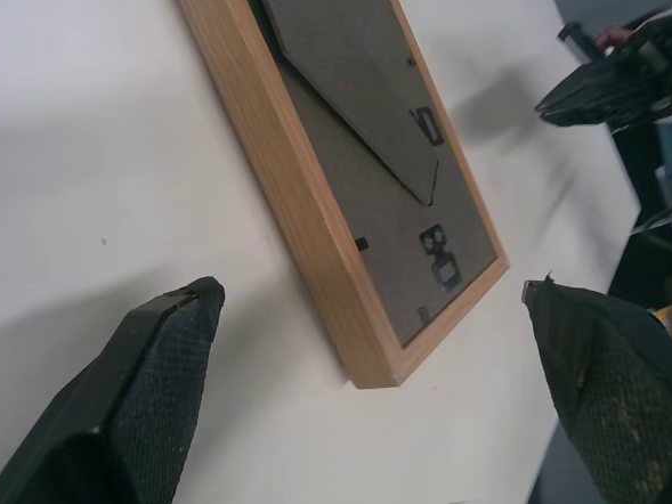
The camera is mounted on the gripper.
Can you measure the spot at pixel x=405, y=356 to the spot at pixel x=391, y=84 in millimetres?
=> 122
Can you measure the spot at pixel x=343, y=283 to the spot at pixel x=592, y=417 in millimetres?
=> 86
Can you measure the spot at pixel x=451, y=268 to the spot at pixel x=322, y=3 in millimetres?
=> 121
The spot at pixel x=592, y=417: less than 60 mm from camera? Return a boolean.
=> false
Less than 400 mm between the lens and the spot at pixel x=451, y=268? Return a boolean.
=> true
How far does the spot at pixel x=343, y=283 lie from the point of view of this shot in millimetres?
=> 149
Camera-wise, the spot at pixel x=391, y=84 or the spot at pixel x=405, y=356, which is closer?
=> spot at pixel x=405, y=356
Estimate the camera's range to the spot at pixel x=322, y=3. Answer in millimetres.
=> 173
